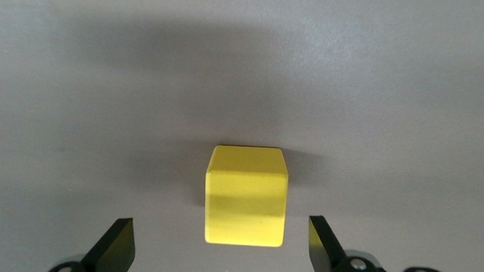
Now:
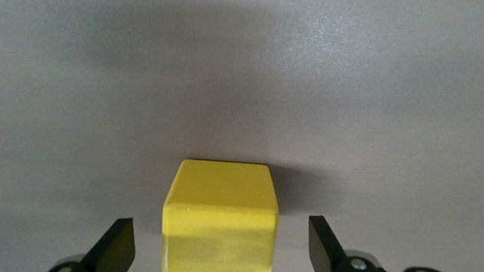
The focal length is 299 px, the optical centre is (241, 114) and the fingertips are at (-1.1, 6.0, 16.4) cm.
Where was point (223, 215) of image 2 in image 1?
[248, 178]
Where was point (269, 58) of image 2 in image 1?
[278, 66]
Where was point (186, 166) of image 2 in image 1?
[219, 149]
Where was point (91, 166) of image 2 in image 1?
[144, 151]
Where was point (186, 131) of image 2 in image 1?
[217, 123]
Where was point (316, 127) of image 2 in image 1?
[317, 118]
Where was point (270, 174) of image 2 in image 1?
[282, 154]
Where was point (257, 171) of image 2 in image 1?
[272, 152]
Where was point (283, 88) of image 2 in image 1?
[290, 89]
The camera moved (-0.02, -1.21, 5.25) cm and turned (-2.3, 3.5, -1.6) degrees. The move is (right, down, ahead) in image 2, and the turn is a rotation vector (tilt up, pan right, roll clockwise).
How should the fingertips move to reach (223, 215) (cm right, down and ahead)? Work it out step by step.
In image 1: (248, 178)
Lens distortion: small
With the camera's turn undone = (248, 178) rotated by (2.3, -3.5, 1.6) degrees = (228, 165)
Disparity in y = 165 - 215 = -50 px
Pixels from centre = 165 - 114 = 51 px
Depth = (focal length × move down - pixels from centre × move ahead) / disparity = (299 × (-1.21) - 51 × 5.25) / (-50) = (-361.79 - 267.75) / (-50) = -629.54 / (-50) = 12.6 cm
Right of the camera = (x - centre x) × depth / focal length = (223 - 241) × 12.6 / 299 = -0.8 cm
Down from the camera = (y - centre y) × depth / focal length = (215 - 114) × 12.6 / 299 = 4.3 cm
Offset = (right, down, depth) - fingertips = (-0.8, 4.3, 12.6) - (-1.1, 6.0, 16.4) = (0.3, -1.7, -3.8) cm
Would closing now pinch that exact spot? no
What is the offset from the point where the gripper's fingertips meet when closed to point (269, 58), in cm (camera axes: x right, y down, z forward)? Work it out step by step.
In image 1: (278, 66)
Lens distortion: small
With the camera's turn undone = (278, 66) rotated by (2.3, -3.5, 1.6) degrees = (261, 55)
Disparity in x = 261 - 269 = -8 px, too small to triangulate
Estimated depth ≈ 15.2 cm
Right of the camera = (x - centre x) × depth / focal length = (269 - 241) × 15.2 / 299 = 1.4 cm
Down from the camera = (y - centre y) × depth / focal length = (58 - 114) × 15.2 / 299 = -2.8 cm
Offset = (right, down, depth) - fingertips = (1.4, -2.8, 15.2) - (-1.1, 6.0, 16.4) = (2.5, -8.8, -1.2) cm
Would closing now pinch that exact spot? no
